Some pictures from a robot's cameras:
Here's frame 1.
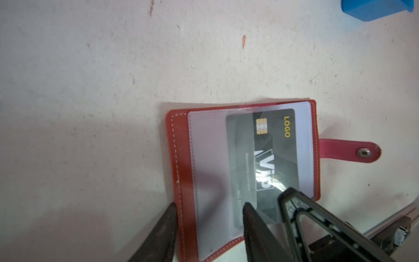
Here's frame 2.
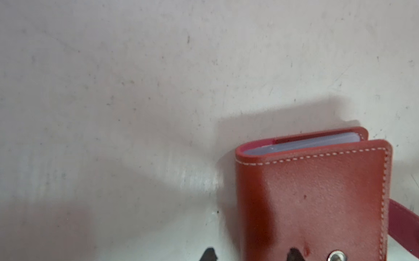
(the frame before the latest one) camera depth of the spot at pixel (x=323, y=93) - 16.8 cm.
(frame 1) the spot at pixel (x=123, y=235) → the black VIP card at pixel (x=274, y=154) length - 11.7 cm.
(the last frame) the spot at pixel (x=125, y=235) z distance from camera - 11.2 cm.
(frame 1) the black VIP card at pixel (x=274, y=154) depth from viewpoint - 12.3 cm.
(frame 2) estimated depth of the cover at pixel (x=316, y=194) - 9.9 cm.
